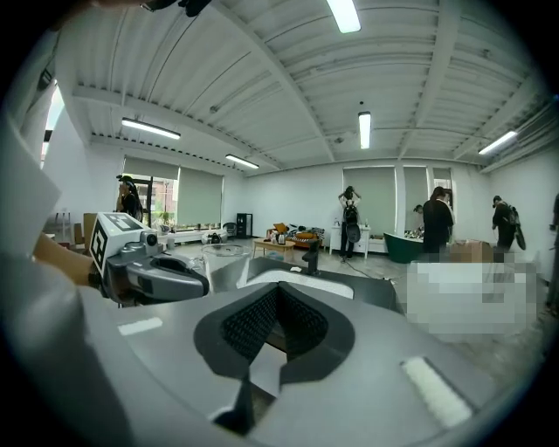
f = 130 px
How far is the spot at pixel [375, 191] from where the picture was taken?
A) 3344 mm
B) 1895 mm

A)

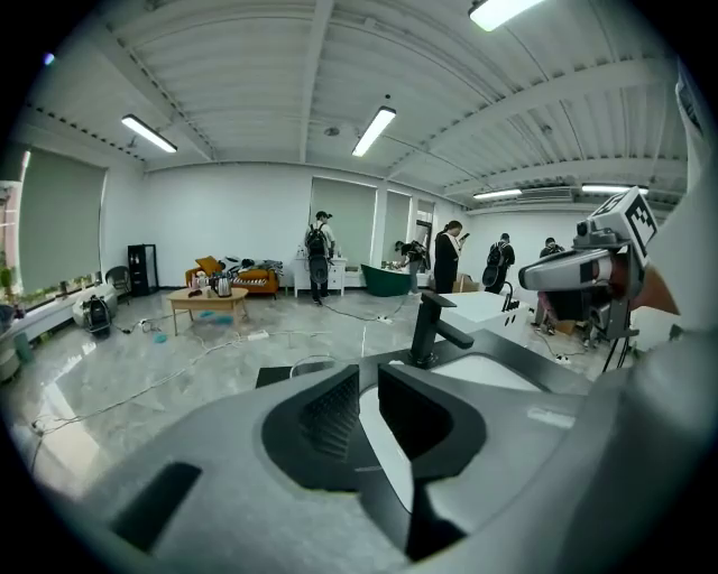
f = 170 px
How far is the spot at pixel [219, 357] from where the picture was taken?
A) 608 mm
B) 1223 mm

B)

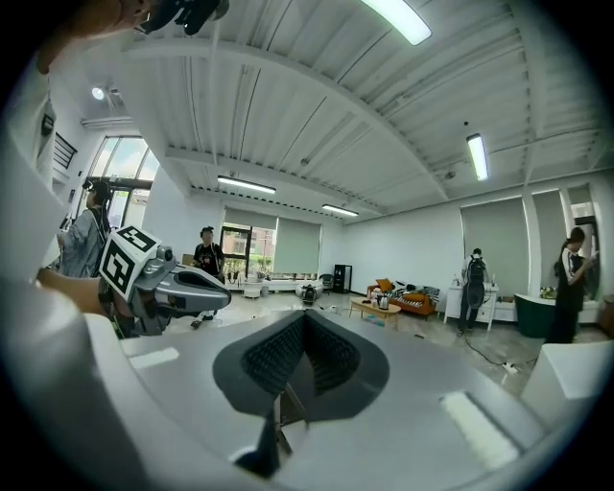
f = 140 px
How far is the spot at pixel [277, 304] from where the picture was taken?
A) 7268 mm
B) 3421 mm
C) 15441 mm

B)

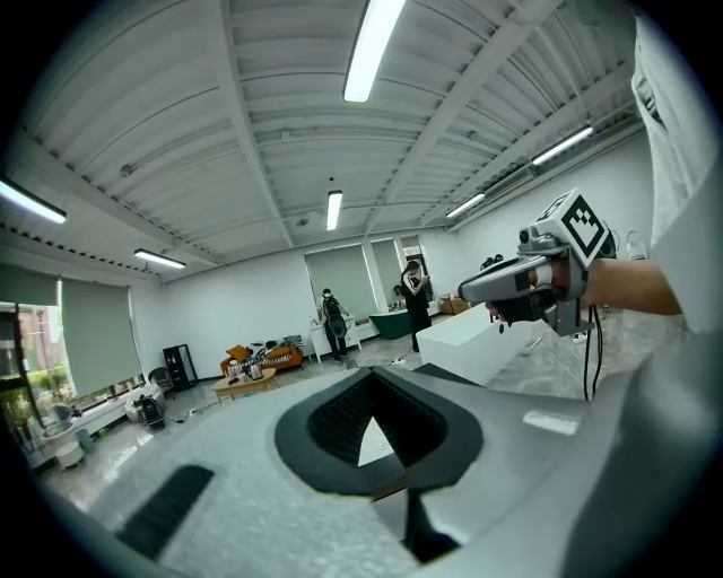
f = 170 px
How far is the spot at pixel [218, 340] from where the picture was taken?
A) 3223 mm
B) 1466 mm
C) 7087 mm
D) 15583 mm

A)

